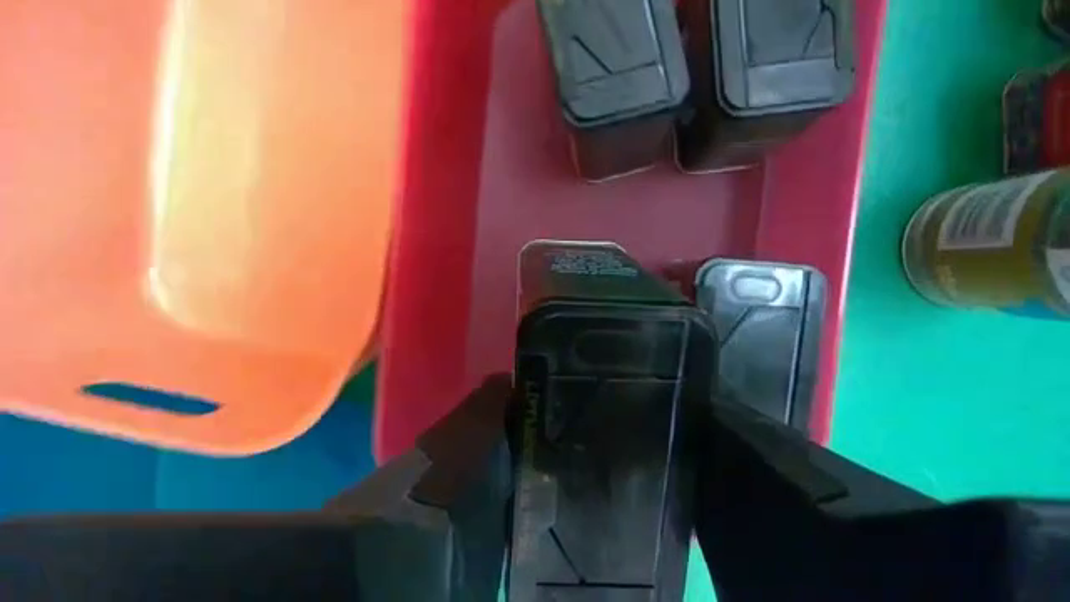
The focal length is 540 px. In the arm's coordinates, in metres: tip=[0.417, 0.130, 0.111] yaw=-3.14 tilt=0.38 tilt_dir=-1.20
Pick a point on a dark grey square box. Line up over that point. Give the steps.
Dark grey square box: at (604, 385)
Spot straight below the gripper: (594, 397)
Gap right in the picture ≈ 0.003 m
Gap up in the picture ≈ 0.006 m
Picture right, in the arm's axes = (cos(yaw), sin(yaw)) = (cos(-3.14), sin(-3.14)) = (-1.000, -0.002)
Picture up, in the arm's axes = (-sin(yaw), cos(yaw)) = (0.002, -1.000)
Move = gap right × picture right + gap up × picture up = 0.003 × (-1.000, -0.002) + 0.006 × (0.002, -1.000) = (-0.003, -0.006) m
New position = tip + move = (0.417, 0.130) + (-0.003, -0.006) = (0.414, 0.124) m
Length of the move = √((-0.003)² + (-0.006)²) = 0.007 m
Lined up before moving (within 0.02 m)? 0.007 < 0.02, so yes
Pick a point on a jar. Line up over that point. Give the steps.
Jar: at (987, 243)
Spot straight below the gripper: (594, 397)
Gap right in the picture ≈ 0.112 m
Gap up in the picture ≈ 0.037 m
Picture right, in the arm's axes = (cos(yaw), sin(yaw)) = (cos(-3.14), sin(-3.14)) = (-1.000, -0.002)
Picture up, in the arm's axes = (-sin(yaw), cos(yaw)) = (0.002, -1.000)
Move = gap right × picture right + gap up × picture up = 0.112 × (-1.000, -0.002) + 0.037 × (0.002, -1.000) = (-0.112, -0.037) m
New position = tip + move = (0.417, 0.130) + (-0.112, -0.037) = (0.305, 0.093) m
Length of the move = √((-0.112)² + (-0.037)²) = 0.118 m
Lined up before moving (within 0.02 m)? 0.118 ≥ 0.02, so no
